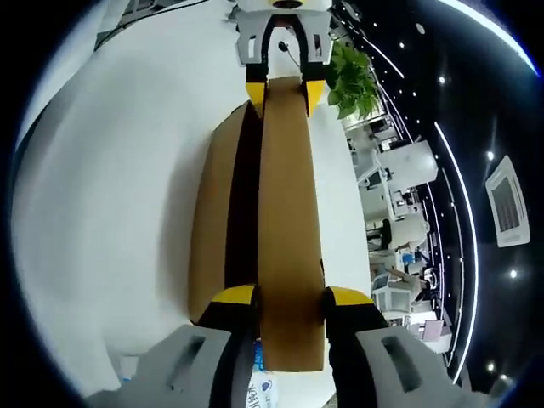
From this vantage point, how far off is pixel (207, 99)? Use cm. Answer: It's roughly 27.3 cm from the lens.
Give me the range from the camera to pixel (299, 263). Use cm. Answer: I'd estimate 10.4 cm.
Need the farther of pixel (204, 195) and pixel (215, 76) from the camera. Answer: Pixel (215, 76), I'd say.
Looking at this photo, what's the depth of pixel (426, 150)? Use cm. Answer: Depth: 379.8 cm.
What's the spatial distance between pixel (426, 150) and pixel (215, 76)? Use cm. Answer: My estimate is 570.4 cm.
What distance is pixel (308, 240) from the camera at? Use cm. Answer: The camera is 10.9 cm from pixel (308, 240).
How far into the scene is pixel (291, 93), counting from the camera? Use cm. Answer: The camera is 16.7 cm from pixel (291, 93).
